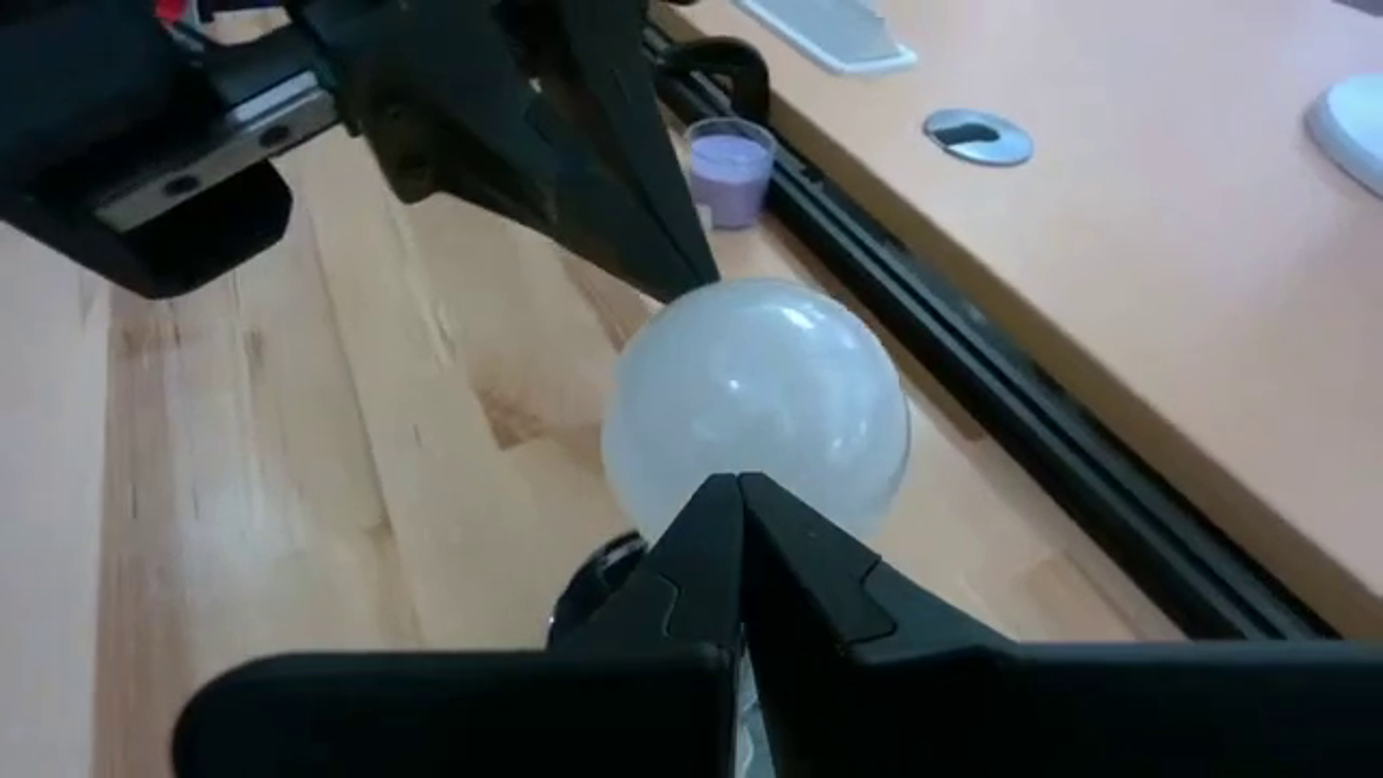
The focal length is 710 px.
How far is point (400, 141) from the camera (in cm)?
15.6
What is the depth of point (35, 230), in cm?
12.6
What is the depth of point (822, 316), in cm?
14.6
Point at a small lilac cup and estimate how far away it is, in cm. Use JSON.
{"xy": [731, 169], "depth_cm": 38.0}
